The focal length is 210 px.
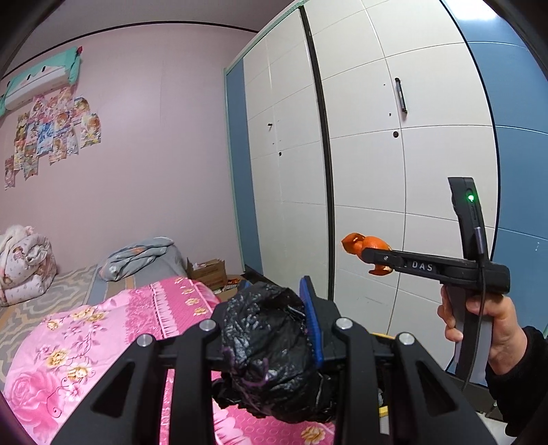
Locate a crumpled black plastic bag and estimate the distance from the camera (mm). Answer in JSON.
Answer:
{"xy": [271, 356], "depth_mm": 72}

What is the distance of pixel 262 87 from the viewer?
1.188 m

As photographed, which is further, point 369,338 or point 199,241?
point 199,241

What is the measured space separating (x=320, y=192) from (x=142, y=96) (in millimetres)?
1693

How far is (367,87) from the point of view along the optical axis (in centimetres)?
63.6

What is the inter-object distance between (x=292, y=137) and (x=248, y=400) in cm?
119.2

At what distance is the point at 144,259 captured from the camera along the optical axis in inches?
46.46

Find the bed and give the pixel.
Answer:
(103, 342)

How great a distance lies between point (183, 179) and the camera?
1.636 m

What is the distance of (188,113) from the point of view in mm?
1527

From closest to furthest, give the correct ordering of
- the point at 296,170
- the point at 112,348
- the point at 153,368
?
1. the point at 153,368
2. the point at 112,348
3. the point at 296,170

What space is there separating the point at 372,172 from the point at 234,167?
1.306 m

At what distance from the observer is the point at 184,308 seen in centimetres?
64.2

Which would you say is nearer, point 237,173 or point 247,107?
point 247,107

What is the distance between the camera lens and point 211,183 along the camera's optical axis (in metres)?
1.776

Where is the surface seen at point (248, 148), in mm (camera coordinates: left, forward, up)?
(193, 1510, 645)

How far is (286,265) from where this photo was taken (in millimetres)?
1423

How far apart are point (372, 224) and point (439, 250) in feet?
1.015

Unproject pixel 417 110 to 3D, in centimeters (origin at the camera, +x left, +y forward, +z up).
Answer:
(-49.8, 51.0, 42.8)
